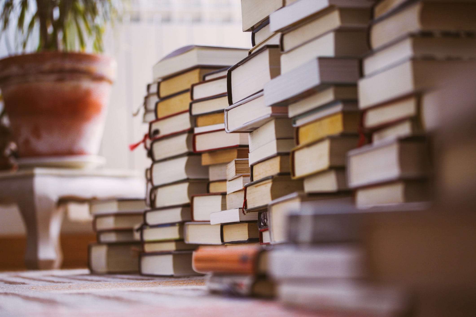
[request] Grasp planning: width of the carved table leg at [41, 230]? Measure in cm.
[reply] 8.0 centimeters
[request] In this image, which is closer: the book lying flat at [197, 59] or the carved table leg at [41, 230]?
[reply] the book lying flat
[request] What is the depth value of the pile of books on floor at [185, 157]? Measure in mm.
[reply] 1730 millimeters
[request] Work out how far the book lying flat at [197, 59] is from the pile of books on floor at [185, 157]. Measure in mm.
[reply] 185 millimeters
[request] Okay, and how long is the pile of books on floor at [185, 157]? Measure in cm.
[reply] 43.1 centimeters
